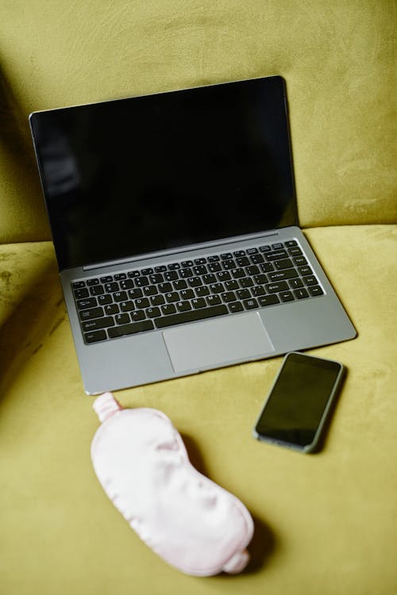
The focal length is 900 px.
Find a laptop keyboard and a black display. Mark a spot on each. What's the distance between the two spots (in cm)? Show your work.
Laptop keyboard: pixel (193, 289), depth: about 111.9 cm
Black display: pixel (166, 169), depth: about 114.3 cm
Difference in the image plane: about 15.8 cm
Depth difference = 114.3 - 111.9 = 2.4 cm
Straight-line distance = sqrt(difference in the image plane^2 + depth difference^2) = sqrt(15.8^2 + 2.4^2) = 16.0 cm
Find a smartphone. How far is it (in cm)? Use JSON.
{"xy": [299, 402], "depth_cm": 99.5}
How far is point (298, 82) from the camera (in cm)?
115.5
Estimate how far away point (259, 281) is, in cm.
112.9
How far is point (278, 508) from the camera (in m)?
0.926
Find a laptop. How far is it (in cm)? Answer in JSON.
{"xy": [182, 233], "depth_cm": 117.4}
